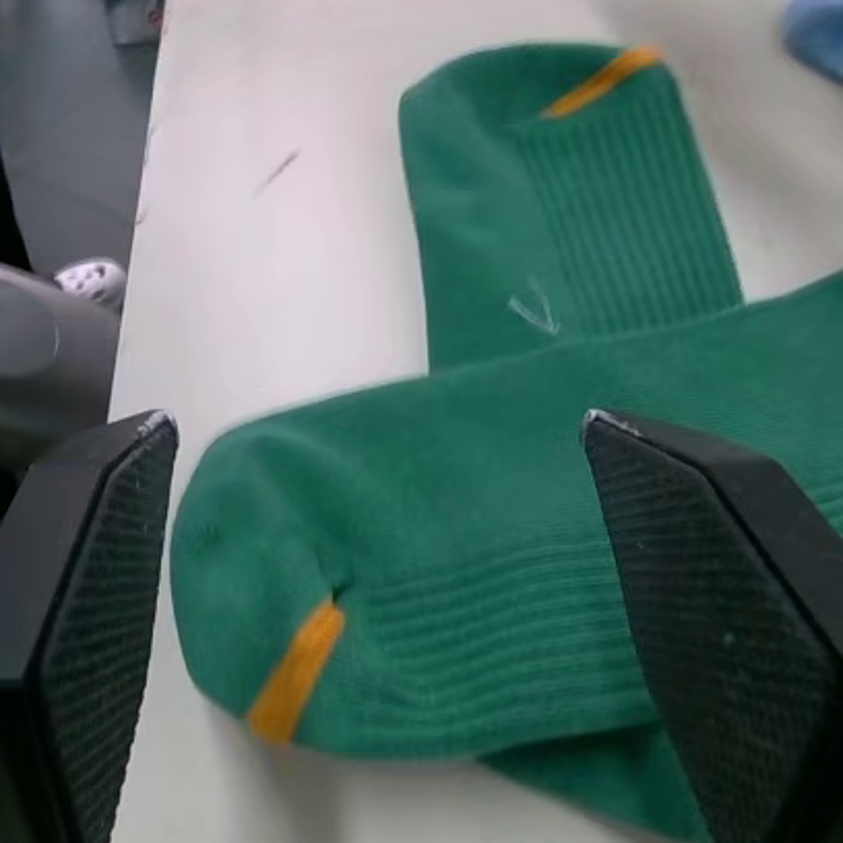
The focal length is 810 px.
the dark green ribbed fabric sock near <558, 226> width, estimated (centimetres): 7.4
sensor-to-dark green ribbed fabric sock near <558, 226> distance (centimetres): 19.7
